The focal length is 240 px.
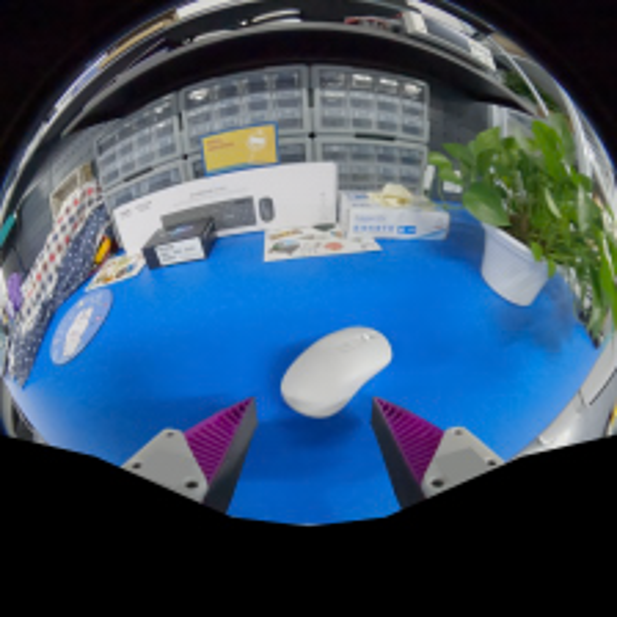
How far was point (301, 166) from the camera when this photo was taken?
0.41m

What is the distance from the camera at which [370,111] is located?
37.8 cm

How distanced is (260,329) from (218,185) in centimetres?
32.1

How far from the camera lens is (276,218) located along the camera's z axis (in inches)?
18.73

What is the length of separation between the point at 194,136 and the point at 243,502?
61.2 centimetres

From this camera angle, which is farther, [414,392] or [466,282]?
[466,282]

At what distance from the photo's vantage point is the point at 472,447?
72 mm

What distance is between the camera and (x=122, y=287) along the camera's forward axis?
14.88 inches

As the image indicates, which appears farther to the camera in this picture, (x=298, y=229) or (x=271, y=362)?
(x=298, y=229)

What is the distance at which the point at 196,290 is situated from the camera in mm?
348

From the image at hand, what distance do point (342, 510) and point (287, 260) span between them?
1.177ft

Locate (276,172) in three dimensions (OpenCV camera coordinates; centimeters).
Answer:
(-6.2, -26.1, 41.0)

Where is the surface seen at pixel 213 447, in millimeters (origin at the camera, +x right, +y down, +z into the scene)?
(-44, 65, 92)

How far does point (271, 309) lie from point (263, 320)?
0.070ft

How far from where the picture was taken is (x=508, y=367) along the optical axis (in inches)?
8.24

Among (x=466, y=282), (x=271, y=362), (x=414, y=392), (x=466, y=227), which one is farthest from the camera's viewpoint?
(x=466, y=227)

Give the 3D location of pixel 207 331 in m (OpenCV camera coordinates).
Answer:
(-0.126, 0.030, 0.282)

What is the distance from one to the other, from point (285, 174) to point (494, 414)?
0.50m

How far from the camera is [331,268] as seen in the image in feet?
1.22

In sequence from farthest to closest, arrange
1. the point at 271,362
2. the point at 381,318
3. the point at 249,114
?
the point at 249,114
the point at 381,318
the point at 271,362

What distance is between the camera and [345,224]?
1.444 ft

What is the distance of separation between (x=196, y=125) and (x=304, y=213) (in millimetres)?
326

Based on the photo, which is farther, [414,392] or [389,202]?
[389,202]
